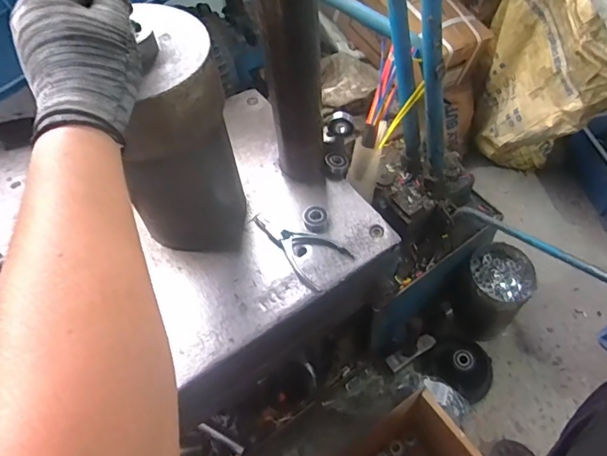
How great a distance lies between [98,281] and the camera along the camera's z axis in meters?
0.269

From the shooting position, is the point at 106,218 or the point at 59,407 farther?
the point at 106,218

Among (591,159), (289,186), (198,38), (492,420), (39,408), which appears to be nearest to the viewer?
(39,408)

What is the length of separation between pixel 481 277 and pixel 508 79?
0.534m

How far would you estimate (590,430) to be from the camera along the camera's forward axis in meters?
0.471

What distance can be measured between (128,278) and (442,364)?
2.671ft

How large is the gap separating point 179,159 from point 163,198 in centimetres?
7.8

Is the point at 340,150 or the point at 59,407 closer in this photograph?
the point at 59,407

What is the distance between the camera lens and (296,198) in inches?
26.61

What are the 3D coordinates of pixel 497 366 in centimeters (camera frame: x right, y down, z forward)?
(41.4, 29.5, 95.5)

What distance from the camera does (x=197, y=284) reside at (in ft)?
1.992

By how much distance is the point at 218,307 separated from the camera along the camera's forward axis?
586 mm

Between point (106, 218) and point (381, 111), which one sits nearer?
point (106, 218)

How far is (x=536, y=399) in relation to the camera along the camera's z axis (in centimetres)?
91.7

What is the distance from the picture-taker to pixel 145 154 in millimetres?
475

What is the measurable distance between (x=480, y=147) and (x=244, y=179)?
0.790 metres

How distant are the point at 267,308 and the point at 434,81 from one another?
0.369 m

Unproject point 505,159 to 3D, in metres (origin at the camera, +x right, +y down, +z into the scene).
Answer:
(0.564, -0.191, 1.242)

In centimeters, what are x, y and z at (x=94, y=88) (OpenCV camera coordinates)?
(-14.4, -9.8, 35.4)

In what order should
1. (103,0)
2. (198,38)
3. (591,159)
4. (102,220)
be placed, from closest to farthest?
(102,220)
(103,0)
(198,38)
(591,159)

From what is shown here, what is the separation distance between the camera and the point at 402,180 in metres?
0.785

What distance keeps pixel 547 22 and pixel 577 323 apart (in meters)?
0.671

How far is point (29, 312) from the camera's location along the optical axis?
0.251 metres
